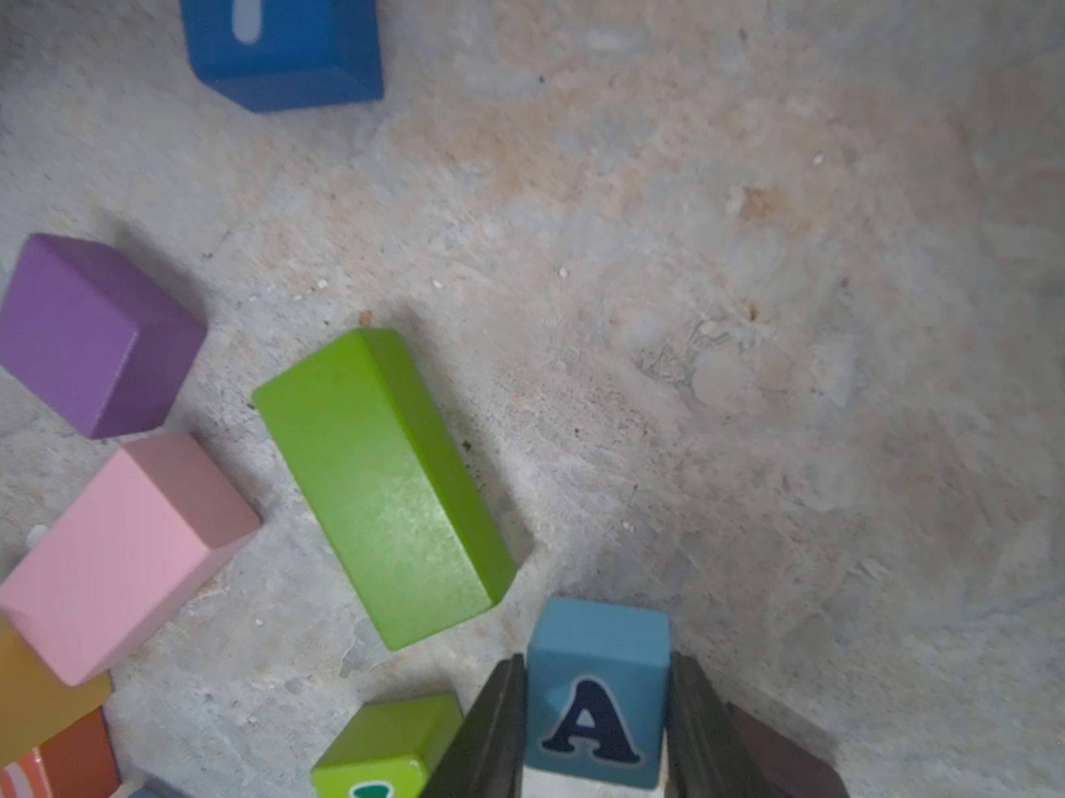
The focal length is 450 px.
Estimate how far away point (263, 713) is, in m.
0.128
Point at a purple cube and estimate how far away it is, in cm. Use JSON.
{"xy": [94, 332], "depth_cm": 9.8}
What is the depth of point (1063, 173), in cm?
8.2
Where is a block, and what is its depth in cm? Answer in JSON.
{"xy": [600, 632], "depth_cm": 9.0}
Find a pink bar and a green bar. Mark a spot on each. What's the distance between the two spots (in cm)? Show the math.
Pink bar: at (120, 552), depth ≈ 10.8 cm
Green bar: at (383, 484), depth ≈ 9.5 cm
Difference across the image ≈ 7.2 cm
Depth difference = 10.8 - 9.5 = 1.3 cm
Total distance = sqrt(difference across the image^2 + depth difference^2) = sqrt(7.2^2 + 1.3^2) = 7.3 cm
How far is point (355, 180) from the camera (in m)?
0.100
